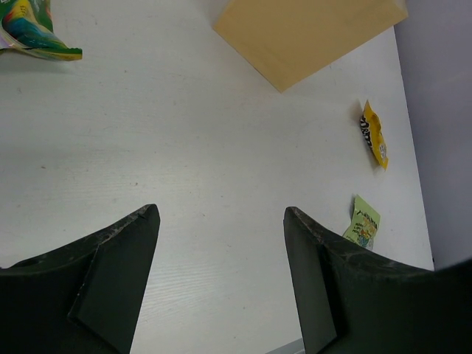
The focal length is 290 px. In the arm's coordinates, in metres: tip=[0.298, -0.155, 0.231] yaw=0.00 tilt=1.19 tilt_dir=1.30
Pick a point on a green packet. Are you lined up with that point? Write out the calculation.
Green packet: at (26, 23)
Going straight down, the gripper lands at: (122, 229)
Offset right in the image ≈ -0.111 m
Offset up in the image ≈ 0.175 m
Image right, in the arm's axes = (cos(yaw), sin(yaw)) = (cos(0.00), sin(0.00)) = (1.000, 0.000)
Image up, in the arm's axes = (-sin(yaw), cos(yaw)) = (0.000, 1.000)
Move = offset right * image right + offset up * image up = -0.111 * (1.000, 0.000) + 0.175 * (0.000, 1.000) = (-0.111, 0.175) m
Goal = tip + move = (0.298, -0.155) + (-0.111, 0.175) = (0.187, 0.020) m
Length of the move = sqrt((-0.111)^2 + 0.175^2) = 0.207 m
Lined up (within 0.02 m)? 0.207 >= 0.02, so no
